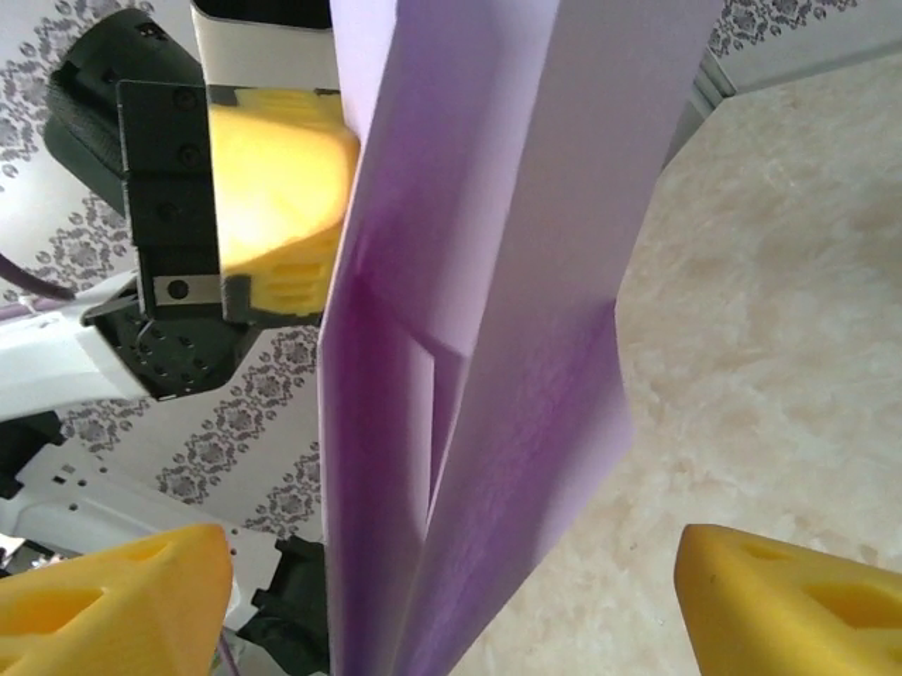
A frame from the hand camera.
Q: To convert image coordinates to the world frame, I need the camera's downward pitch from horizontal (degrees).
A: About 19°
